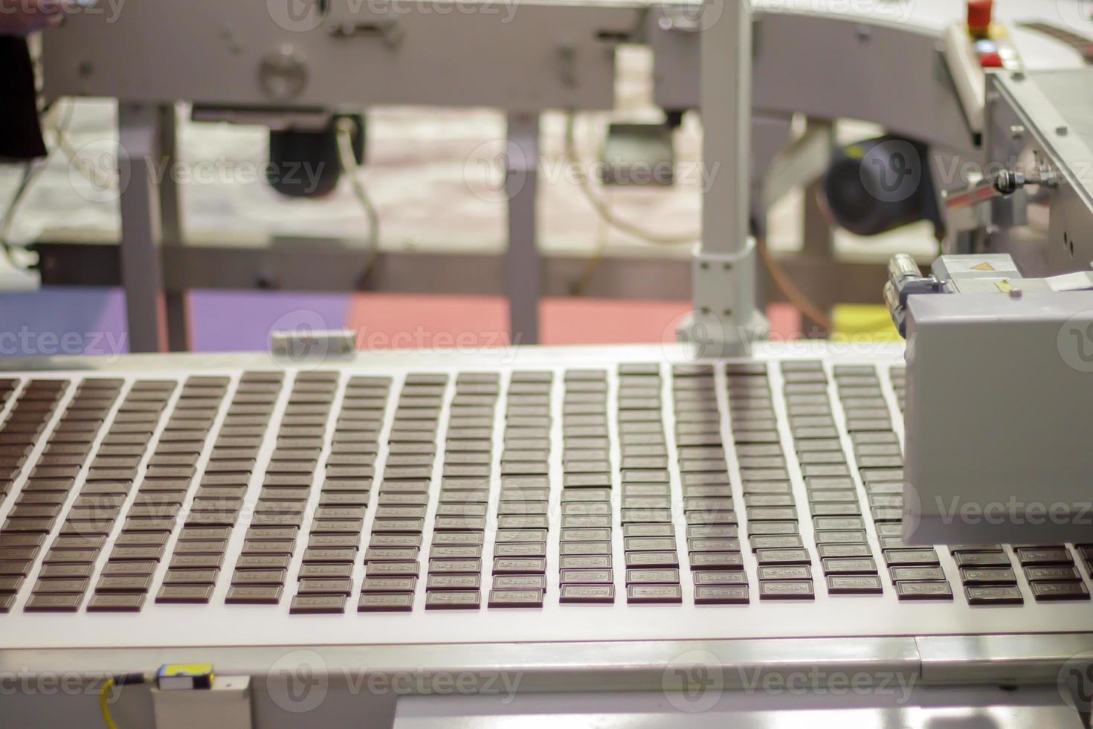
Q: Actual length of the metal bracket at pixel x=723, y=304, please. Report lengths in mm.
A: 100 millimeters, roughly.
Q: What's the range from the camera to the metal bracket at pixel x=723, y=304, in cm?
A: Approximately 173.1 centimeters.
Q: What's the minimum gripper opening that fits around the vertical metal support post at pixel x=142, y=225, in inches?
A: It measures about 1.9 inches.
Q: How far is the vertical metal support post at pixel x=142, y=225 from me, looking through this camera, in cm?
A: About 223.1 centimeters.
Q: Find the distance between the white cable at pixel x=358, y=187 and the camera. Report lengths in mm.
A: Approximately 2444 millimeters.
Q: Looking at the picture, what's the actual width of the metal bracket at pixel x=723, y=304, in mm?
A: 65 millimeters or so.
